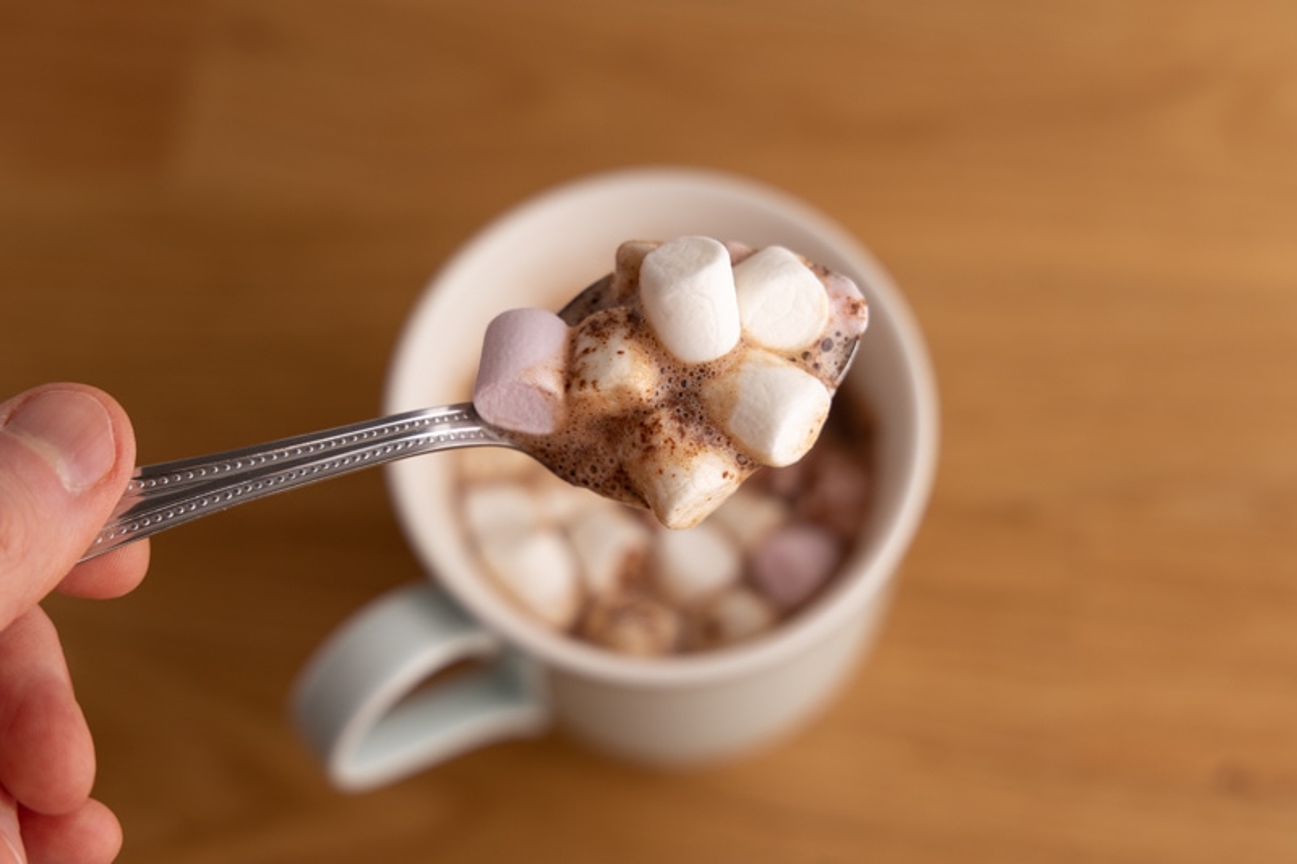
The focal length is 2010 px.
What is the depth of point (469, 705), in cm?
34.0
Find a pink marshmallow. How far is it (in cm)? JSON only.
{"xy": [522, 372], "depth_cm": 24.5}
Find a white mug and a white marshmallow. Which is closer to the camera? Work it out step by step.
White mug: at (552, 665), depth ≈ 30.2 cm
White marshmallow: at (691, 299), depth ≈ 24.1 cm
Compare the depths: 24.1 < 30.2
Closer to the camera: white marshmallow
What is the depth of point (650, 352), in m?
0.248
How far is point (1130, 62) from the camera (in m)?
0.414
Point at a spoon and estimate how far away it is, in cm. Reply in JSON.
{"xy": [308, 456], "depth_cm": 24.4}
